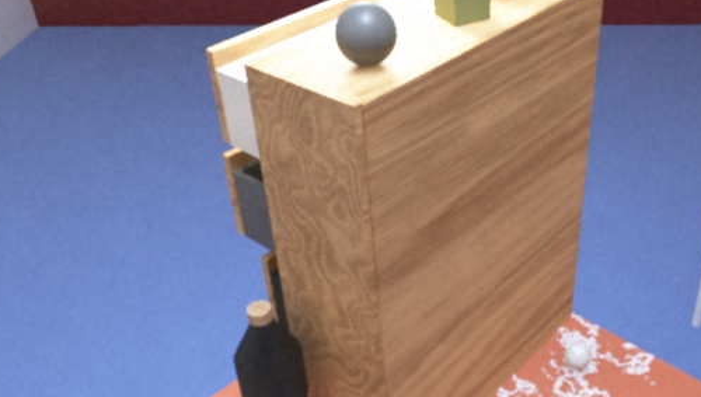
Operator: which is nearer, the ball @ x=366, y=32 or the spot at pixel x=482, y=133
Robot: ball @ x=366, y=32
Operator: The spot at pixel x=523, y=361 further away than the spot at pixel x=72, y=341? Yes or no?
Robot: No
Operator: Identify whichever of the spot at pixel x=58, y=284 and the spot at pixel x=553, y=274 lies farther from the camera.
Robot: spot at pixel x=58, y=284
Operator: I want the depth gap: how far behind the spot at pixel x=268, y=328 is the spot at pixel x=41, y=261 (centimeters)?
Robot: 179
